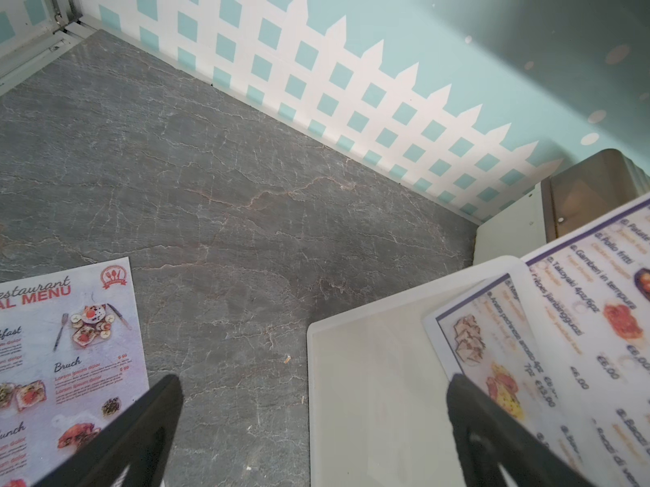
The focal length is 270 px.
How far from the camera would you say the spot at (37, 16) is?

Around 36.7 centimeters.

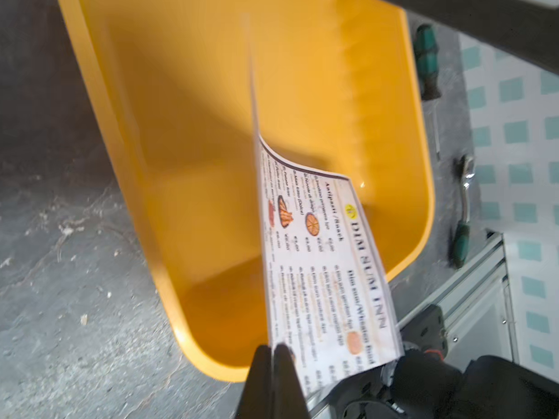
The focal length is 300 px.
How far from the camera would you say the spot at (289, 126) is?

Around 27.5 centimeters.

